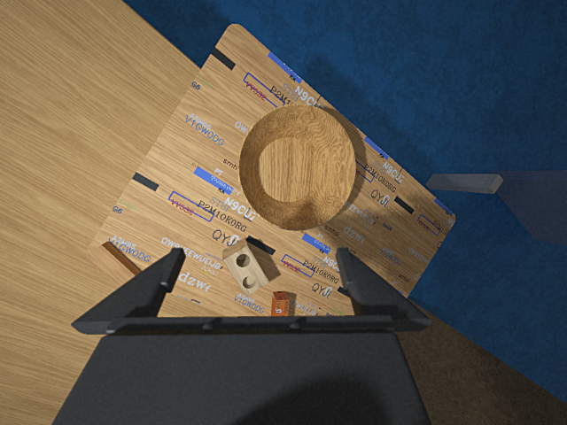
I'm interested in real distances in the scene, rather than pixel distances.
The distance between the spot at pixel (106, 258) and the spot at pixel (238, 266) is 171 millimeters.
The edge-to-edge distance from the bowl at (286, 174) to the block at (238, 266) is 48 millimeters.
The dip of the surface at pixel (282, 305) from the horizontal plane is 2°.
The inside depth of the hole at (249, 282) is 11 millimeters.
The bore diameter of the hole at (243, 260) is 20 millimeters.
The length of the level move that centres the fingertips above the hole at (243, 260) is 77 millimeters.
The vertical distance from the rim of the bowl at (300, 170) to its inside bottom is 55 millimeters.
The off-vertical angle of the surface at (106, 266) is 90°.
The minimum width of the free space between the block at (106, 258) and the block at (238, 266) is 114 millimeters.
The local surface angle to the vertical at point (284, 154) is 90°.
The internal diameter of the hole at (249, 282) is 20 millimeters.
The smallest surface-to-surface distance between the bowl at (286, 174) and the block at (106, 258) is 186 millimeters.
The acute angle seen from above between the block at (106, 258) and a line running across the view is 54°.
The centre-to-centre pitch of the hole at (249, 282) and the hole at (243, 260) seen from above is 35 millimeters.
